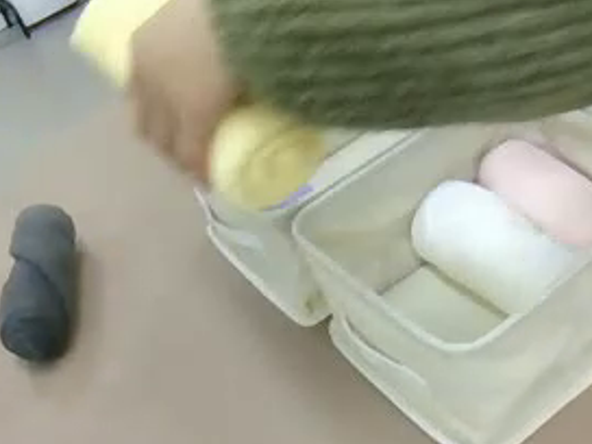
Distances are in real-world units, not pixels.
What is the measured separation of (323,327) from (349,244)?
9.3 centimetres

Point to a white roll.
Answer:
[488, 240]

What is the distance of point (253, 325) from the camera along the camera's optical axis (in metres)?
0.774

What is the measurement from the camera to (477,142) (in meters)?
0.735

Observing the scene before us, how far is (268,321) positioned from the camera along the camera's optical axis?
0.773 meters

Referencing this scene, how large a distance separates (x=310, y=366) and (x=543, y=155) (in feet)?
0.981

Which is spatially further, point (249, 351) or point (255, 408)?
point (249, 351)

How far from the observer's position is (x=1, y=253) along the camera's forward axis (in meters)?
1.004

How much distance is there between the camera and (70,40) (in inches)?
152.61

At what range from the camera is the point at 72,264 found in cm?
89.2

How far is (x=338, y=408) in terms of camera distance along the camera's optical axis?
671mm

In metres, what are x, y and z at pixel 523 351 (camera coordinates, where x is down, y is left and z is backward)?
(0.088, -0.158, -0.530)

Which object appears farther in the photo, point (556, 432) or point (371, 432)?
point (371, 432)

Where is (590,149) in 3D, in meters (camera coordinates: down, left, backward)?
(-0.071, -0.267, -0.686)

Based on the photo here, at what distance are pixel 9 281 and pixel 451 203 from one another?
18.54 inches

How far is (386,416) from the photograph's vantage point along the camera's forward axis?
0.650 m

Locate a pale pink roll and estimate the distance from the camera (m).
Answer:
(558, 190), 0.691 m

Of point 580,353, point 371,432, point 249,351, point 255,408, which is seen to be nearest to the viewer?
point 580,353

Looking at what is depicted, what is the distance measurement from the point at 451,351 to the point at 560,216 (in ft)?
0.743
